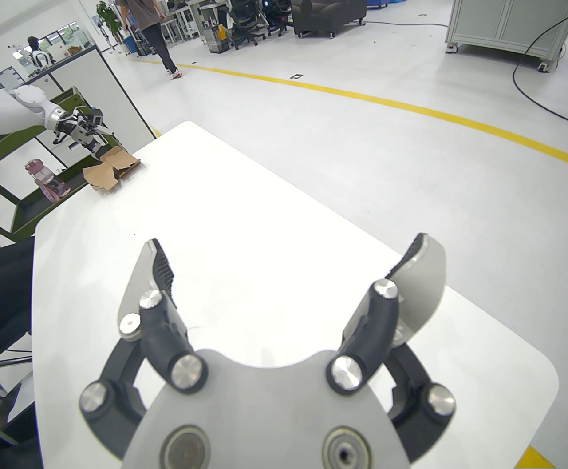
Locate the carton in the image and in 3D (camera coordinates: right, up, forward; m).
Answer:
[108,171], at (-0.500, 0.139, 0.581)

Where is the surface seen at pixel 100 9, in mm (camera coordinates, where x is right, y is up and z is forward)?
(-2924, 3350, 2953)

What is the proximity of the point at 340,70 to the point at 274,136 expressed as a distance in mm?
1243

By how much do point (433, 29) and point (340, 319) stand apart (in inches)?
157.45

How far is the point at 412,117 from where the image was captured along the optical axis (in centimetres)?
151.7

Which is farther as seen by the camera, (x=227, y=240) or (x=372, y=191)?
(x=372, y=191)

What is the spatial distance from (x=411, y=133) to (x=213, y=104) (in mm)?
1915

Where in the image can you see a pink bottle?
(41, 178)

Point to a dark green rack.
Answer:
[27, 208]

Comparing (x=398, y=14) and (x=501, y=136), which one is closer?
(x=501, y=136)

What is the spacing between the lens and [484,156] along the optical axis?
117.3 cm

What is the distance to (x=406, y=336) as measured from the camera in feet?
0.240

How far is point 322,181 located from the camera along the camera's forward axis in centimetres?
129.6

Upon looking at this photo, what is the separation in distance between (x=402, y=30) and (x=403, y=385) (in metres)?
4.011

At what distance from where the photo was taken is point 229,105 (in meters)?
2.154

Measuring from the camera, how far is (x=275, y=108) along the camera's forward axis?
1.958 meters

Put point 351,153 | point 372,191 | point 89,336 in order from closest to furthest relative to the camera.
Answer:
point 89,336 → point 372,191 → point 351,153

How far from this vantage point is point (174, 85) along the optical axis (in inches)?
109.93

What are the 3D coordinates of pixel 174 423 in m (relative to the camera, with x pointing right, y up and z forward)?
(-0.026, -0.049, 0.046)

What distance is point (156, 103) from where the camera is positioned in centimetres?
248.5
